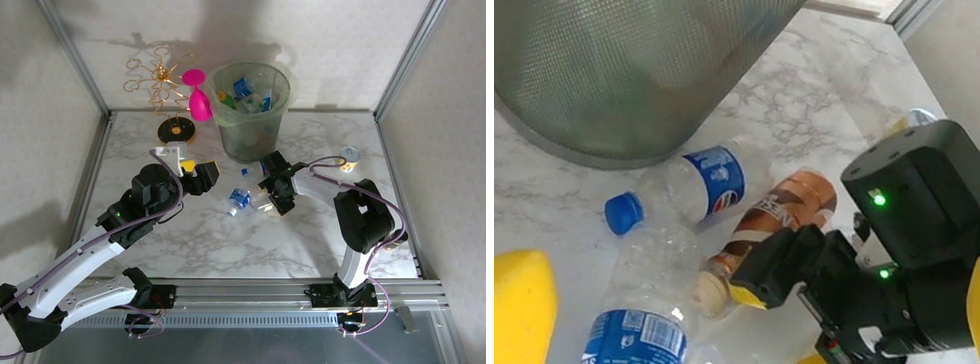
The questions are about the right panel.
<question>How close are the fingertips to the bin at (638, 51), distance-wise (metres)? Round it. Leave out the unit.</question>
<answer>0.28</answer>
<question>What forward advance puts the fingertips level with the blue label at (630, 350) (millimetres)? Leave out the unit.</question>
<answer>139</answer>
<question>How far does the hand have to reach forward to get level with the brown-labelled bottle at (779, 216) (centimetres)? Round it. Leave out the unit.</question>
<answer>28</answer>
